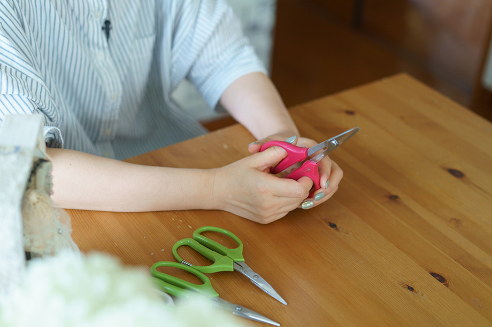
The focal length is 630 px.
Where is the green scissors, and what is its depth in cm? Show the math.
Position in the image: (201, 289)
Edge pixels: (150, 269), (278, 325)
Apparent span = √((278 − 150)² + (325 − 269)²) = 140 px
Physical span ≈ 15.9 cm
Depth = focal length × physical span / apparent span = 630 × 15.9 / 140 = 71.5 cm
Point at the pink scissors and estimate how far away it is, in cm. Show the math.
Position in the image: (305, 154)
Edge pixels: (270, 169), (359, 129)
Apparent span = √((359 − 270)² + (169 − 129)²) = 98 px
Physical span ≈ 12.9 cm
Depth = focal length × physical span / apparent span = 630 × 12.9 / 98 = 82.9 cm
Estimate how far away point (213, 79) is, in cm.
107.4
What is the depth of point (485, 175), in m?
0.904
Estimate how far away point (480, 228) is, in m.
0.820
